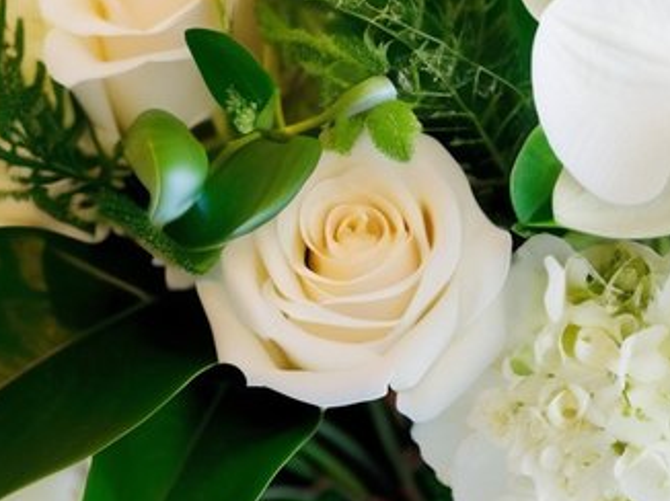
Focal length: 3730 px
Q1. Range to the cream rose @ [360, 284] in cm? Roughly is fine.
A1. around 72 cm

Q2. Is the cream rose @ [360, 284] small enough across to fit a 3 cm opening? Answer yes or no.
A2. no

